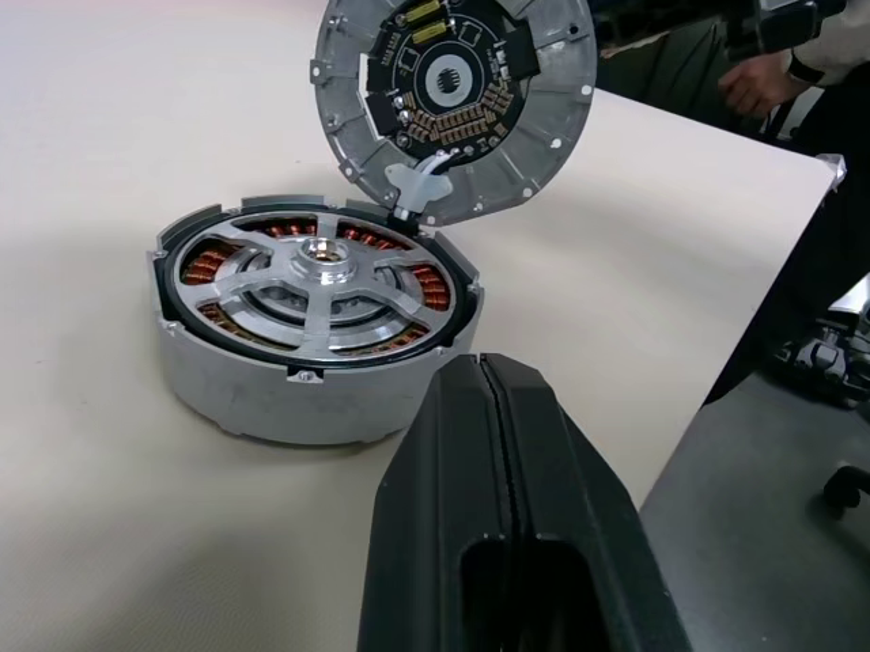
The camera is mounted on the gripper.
the round grey metal motor housing at column 309, row 322 how wide
I need it in centimetres. Just the number. 7.9
